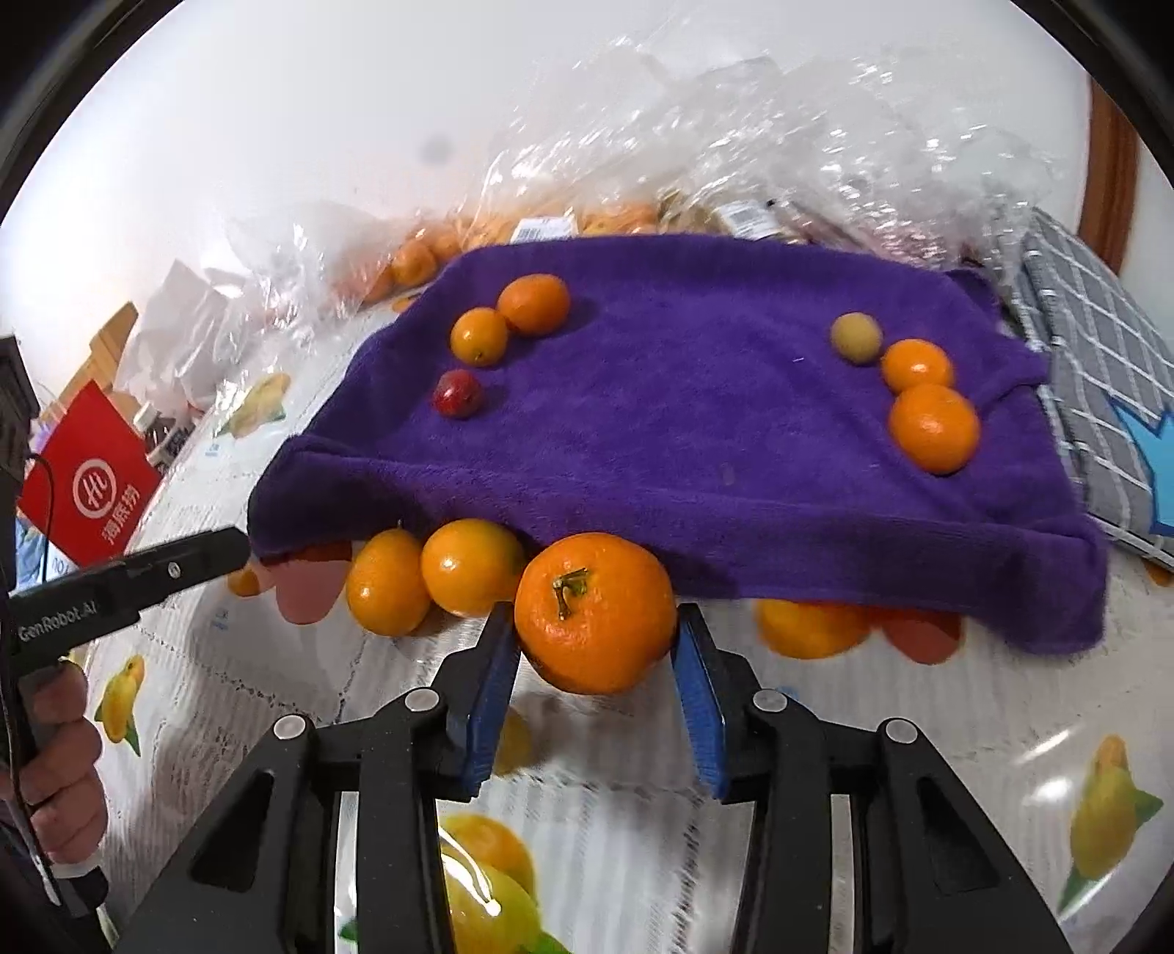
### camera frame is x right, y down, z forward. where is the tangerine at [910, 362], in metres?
0.145, -0.063, 0.164

